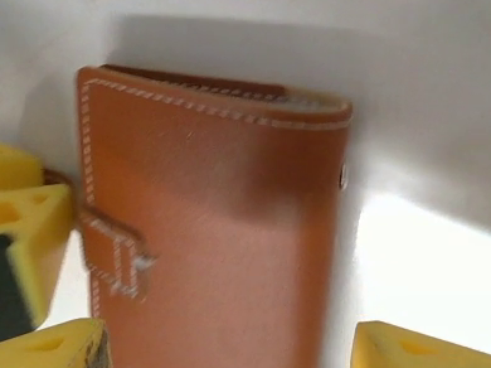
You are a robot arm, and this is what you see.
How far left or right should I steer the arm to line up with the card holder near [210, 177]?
left by 5 mm
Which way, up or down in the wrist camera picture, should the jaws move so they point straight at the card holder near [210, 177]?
up
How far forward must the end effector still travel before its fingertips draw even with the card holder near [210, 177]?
32 mm
